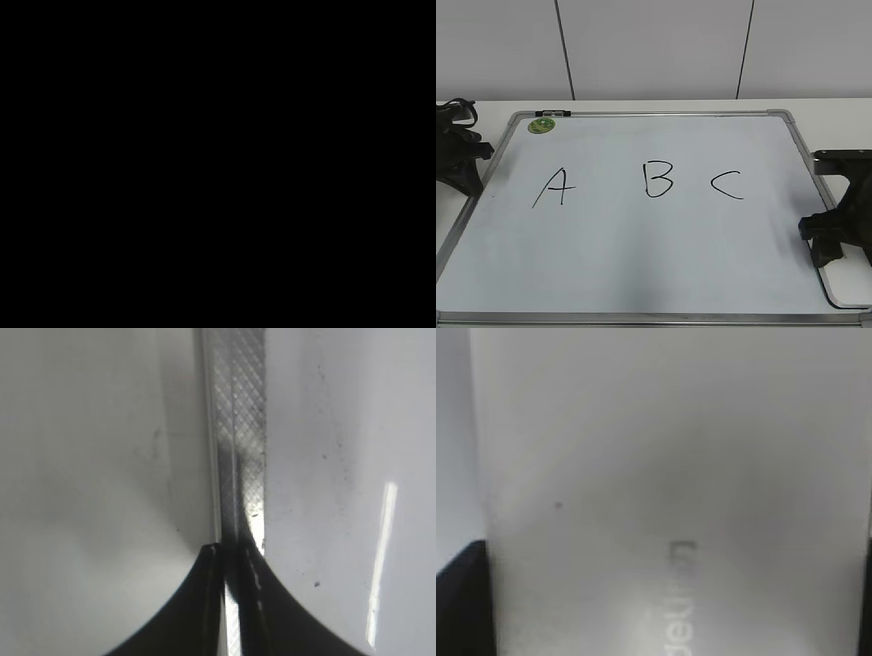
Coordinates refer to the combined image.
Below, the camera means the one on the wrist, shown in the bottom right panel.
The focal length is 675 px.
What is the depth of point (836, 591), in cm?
10.8
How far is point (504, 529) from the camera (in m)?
0.103
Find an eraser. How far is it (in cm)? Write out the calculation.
Pixel: (673, 413)
Opposite edges: (485, 480), (871, 480)
Apparent size = 871 − 485 = 386 px
Actual size ≈ 5.9 cm
Depth = focal length × actual size / apparent size = 675 × 5.9 / 386 = 10.3 cm
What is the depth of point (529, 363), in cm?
9.9
